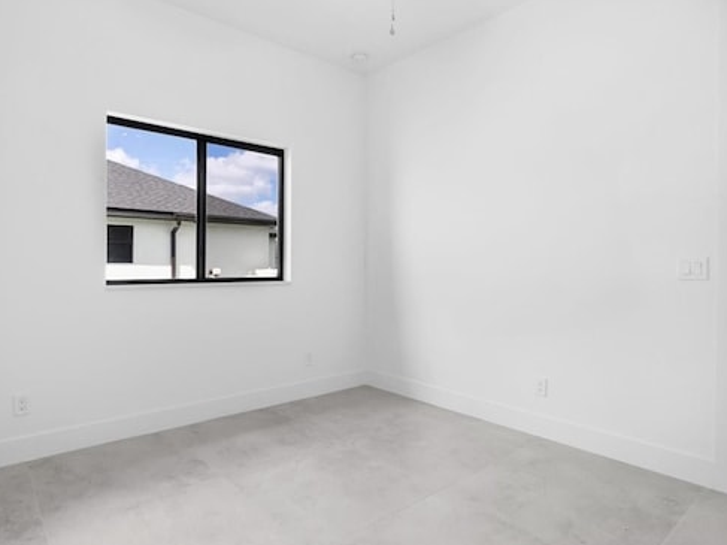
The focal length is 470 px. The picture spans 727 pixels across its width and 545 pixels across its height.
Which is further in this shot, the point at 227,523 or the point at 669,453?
the point at 669,453

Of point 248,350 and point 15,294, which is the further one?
point 248,350

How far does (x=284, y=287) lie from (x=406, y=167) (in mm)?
1490

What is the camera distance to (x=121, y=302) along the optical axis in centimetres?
294

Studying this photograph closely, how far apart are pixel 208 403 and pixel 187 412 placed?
17cm

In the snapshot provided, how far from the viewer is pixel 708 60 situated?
264cm

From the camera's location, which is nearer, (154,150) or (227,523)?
(227,523)

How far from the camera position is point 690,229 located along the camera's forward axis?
2.72 meters

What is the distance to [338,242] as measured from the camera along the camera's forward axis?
4.31 m

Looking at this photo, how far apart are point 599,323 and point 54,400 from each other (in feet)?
11.0

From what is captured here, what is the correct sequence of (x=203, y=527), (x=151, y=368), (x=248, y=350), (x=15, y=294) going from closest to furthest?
(x=203, y=527), (x=15, y=294), (x=151, y=368), (x=248, y=350)

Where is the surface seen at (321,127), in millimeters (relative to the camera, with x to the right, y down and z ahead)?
(-381, -1288, 4138)

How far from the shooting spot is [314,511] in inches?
86.2

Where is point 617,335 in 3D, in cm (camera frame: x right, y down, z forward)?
(150, 37, 298)

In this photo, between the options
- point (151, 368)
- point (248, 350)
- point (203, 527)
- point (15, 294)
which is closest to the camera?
point (203, 527)

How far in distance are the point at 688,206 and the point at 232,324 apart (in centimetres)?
298

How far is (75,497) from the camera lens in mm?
2186

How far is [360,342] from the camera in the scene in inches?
178

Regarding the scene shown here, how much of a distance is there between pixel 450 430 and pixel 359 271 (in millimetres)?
1728

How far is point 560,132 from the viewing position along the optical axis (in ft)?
10.5

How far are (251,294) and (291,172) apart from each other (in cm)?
109

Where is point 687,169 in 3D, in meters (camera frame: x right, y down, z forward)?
(1.74, -0.56, 2.72)

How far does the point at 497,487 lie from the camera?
251 cm
